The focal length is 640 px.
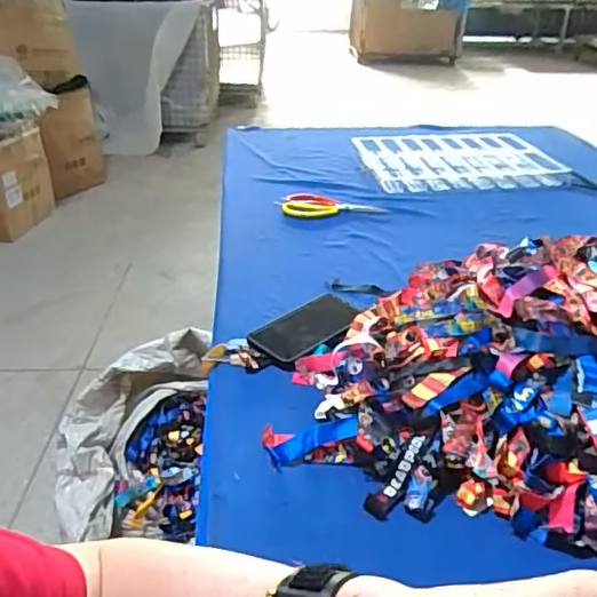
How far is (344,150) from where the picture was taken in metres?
1.654

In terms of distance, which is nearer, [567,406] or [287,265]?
[567,406]

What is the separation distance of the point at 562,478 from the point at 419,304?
10.77 inches

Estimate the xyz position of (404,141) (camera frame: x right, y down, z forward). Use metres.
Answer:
(0.284, -0.422, 1.704)

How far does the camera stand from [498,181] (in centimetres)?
146.2

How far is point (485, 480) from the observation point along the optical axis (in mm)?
598

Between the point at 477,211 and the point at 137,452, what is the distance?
2.719 feet

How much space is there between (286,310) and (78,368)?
1429 millimetres

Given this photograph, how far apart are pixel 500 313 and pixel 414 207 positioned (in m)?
0.620

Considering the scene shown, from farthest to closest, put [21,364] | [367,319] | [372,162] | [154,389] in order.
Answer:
[21,364] → [372,162] → [154,389] → [367,319]

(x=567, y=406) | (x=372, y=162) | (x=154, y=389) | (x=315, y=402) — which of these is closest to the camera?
(x=567, y=406)

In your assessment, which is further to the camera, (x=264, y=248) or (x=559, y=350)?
(x=264, y=248)

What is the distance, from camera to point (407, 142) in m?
1.702

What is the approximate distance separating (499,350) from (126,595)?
1.474ft

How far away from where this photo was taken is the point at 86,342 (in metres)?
2.225

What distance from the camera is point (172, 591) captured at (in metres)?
0.353

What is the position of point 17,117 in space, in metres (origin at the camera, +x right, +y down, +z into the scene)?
(-1.129, -0.729, 2.556)

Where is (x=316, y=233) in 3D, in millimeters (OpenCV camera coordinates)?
(33, -120, 1178)

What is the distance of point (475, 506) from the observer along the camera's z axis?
1.931 feet

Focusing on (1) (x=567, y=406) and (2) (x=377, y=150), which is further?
(2) (x=377, y=150)

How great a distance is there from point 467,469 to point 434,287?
0.260m

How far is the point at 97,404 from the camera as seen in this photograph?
133.5cm

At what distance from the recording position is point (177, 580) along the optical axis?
0.357 m
